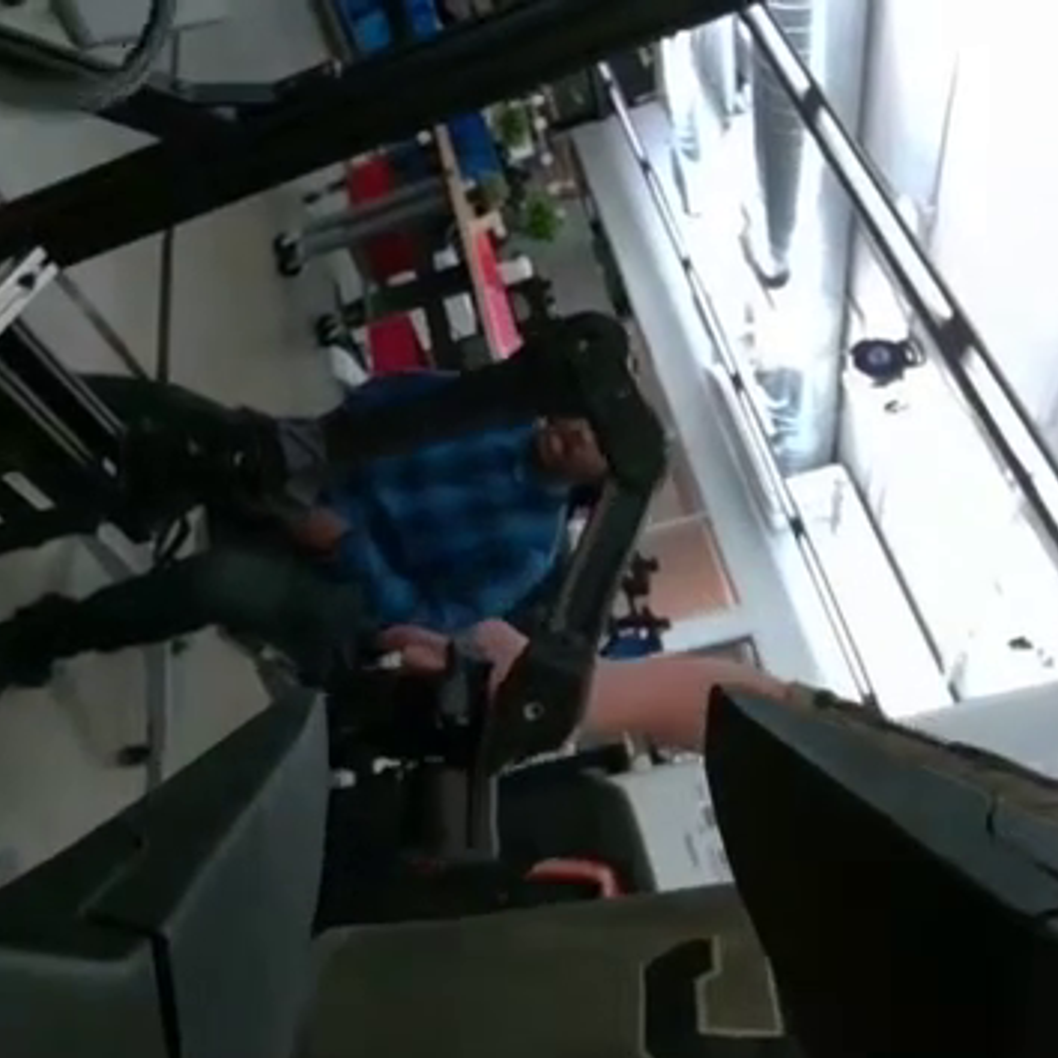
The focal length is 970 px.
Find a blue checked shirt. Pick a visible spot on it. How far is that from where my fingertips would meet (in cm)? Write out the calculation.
Where the fingertips would meet: at (510, 717), depth ≈ 11.0 cm
Blue checked shirt: at (449, 509), depth ≈ 187.4 cm
Ahead = object depth − fingertip depth = 187.4 − 11.0 = 176.4 cm
Right of the fingertips ≈ 4.7 cm
Down from the fingertips ≈ -9.4 cm
Distance = √(ahead² + right² + down²) = √(176.4² + 4.7² + (-9.4)²) = 176.7 cm
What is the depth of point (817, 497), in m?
4.571
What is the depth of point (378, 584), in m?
1.832
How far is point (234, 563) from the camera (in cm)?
175.2
